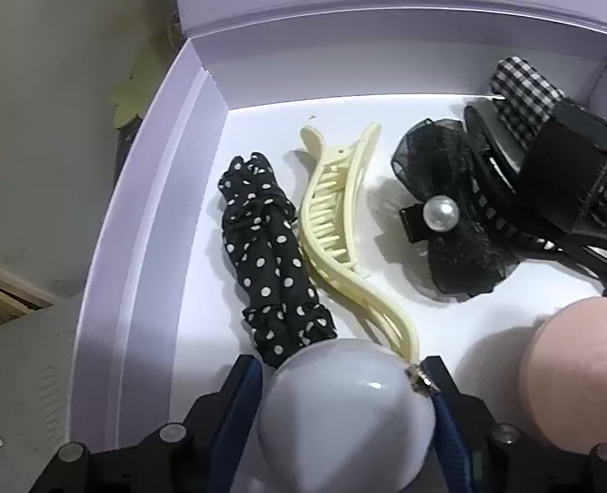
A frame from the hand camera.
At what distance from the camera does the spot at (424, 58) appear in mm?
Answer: approx. 155 mm
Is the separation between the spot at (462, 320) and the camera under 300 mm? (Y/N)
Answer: Y
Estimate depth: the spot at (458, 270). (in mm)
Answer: approx. 116 mm
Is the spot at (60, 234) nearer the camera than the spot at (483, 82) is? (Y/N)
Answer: N
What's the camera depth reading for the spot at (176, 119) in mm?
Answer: approx. 151 mm
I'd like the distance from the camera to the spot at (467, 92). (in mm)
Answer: approx. 169 mm
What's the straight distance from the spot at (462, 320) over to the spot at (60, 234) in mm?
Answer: approx. 557 mm
